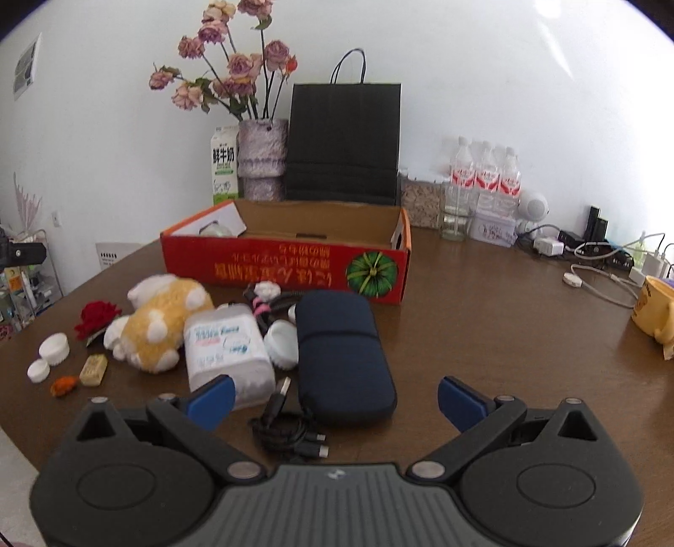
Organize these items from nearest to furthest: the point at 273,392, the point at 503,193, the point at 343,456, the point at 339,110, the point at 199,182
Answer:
1. the point at 343,456
2. the point at 273,392
3. the point at 339,110
4. the point at 503,193
5. the point at 199,182

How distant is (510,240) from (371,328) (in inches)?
20.71

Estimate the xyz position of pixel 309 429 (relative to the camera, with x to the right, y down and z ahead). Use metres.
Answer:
(-0.019, 0.086, 0.201)

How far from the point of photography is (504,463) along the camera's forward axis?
52 mm

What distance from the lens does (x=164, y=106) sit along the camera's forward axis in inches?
29.96

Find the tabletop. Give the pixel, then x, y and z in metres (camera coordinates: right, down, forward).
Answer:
[506,337], at (0.193, 0.038, 0.322)

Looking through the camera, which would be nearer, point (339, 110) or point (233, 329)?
point (233, 329)

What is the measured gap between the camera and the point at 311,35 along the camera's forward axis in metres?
0.600

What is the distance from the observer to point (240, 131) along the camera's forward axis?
0.665 metres

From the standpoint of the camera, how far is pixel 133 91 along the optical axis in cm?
74.1

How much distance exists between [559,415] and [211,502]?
8.8 cm

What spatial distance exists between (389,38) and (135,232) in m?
1.094

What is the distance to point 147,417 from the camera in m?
0.076

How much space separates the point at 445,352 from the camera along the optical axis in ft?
0.981

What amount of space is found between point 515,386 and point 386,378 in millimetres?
134

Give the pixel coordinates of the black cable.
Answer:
(291,429)

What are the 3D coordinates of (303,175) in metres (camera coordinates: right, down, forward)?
(-0.080, -0.303, 0.694)

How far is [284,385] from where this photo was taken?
0.726 ft

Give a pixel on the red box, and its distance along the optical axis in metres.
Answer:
[287,269], 0.373 metres

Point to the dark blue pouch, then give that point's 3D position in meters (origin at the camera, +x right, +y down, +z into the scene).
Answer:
(343,358), at (0.005, 0.041, 0.235)

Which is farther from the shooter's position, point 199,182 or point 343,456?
point 199,182
